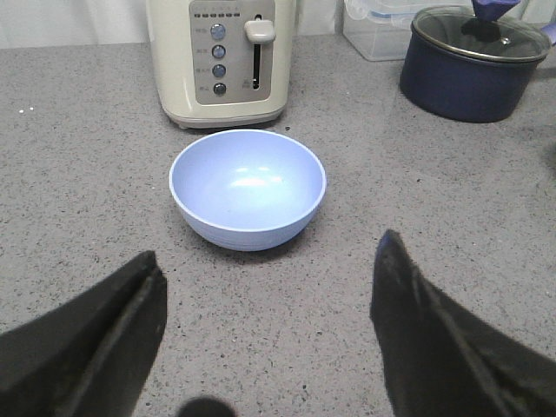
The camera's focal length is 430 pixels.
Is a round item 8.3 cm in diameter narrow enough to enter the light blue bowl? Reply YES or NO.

YES

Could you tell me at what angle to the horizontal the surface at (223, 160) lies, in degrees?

Approximately 59 degrees

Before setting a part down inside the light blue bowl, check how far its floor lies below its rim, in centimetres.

Approximately 4.9 cm

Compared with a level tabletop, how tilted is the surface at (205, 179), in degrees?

Approximately 53 degrees

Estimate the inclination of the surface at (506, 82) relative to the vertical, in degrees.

Approximately 5 degrees

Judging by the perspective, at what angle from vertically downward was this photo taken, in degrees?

Approximately 45 degrees

